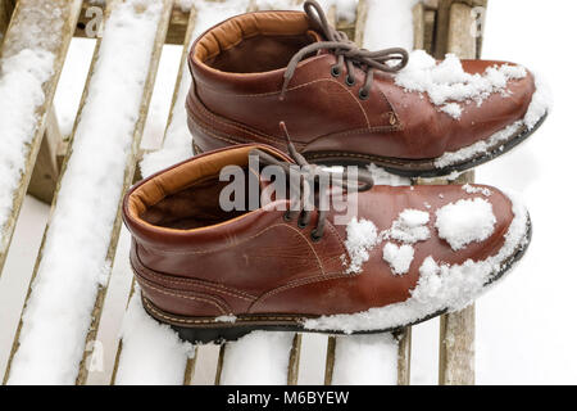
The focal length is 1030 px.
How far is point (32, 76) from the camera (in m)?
0.879
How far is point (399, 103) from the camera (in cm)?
80.0
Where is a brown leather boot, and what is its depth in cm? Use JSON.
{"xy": [312, 249], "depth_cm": 73.1}
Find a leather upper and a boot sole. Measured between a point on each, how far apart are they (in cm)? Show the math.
Leather upper: pixel (328, 99), depth: about 78.9 cm
Boot sole: pixel (285, 320), depth: about 76.4 cm
Offset across the image: about 16.9 cm
Depth offset = 78.9 - 76.4 = 2.5 cm
Total distance = sqrt(offset across the image^2 + depth offset^2) = sqrt(16.9^2 + 2.5^2) = 17.1 cm
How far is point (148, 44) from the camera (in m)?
0.916
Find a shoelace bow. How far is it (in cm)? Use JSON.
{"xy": [309, 180], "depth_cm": 72.5}
